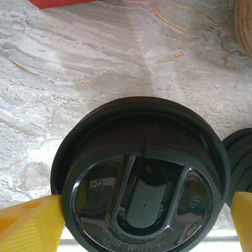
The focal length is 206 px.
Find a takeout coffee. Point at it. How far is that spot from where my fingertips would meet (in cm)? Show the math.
Where the fingertips would meet: pixel (148, 203), depth ≈ 9.3 cm
Takeout coffee: pixel (140, 183), depth ≈ 8.3 cm
Forward = object depth - fingertip depth = 8.3 - 9.3 = -1.0 cm
Right of the fingertips ≈ -0.3 cm
Down from the fingertips ≈ -1.2 cm
Distance = √(forward² + right² + down²) = √((-1.0)² + (-0.3)² + (-1.2)²) = 1.6 cm
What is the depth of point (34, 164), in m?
0.210
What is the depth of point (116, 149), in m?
0.077
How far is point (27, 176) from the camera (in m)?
0.213
